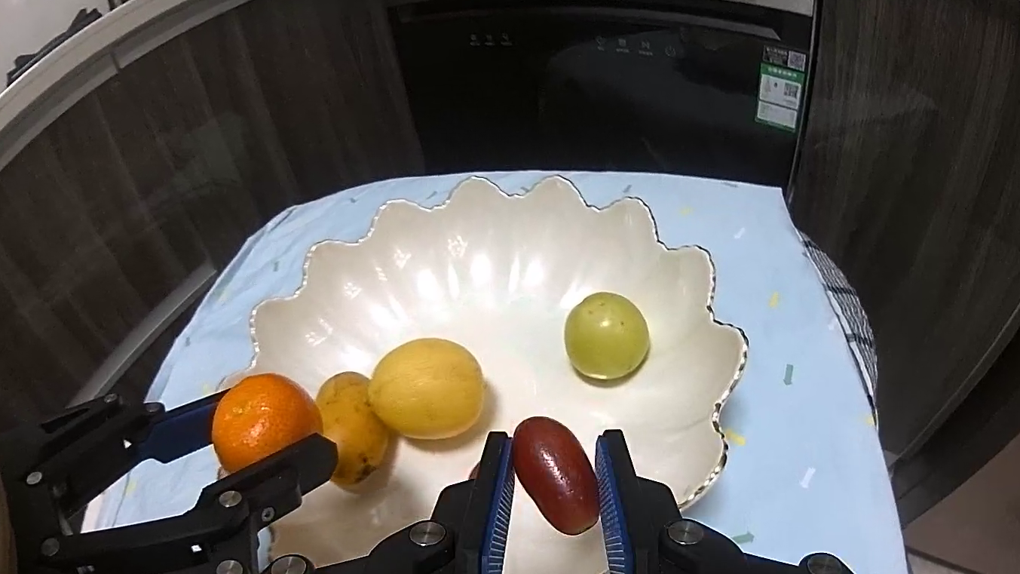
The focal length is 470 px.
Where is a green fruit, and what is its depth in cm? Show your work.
Location: (607, 339)
Edges: (606, 292), (606, 379)
Apparent size = 379 - 292 = 87 px
Real size ~ 4.8 cm
Depth = focal length * real size / apparent size = 470 * 4.8 / 87 = 25.9 cm
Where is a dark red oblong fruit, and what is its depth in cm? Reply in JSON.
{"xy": [552, 468], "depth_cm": 11.1}
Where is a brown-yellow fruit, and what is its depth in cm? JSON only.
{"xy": [359, 434], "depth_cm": 22.4}
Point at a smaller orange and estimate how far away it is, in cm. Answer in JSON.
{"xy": [264, 414], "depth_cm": 13.2}
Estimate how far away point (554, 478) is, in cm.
11.0
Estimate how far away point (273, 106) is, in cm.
52.1
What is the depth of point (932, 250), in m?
0.368
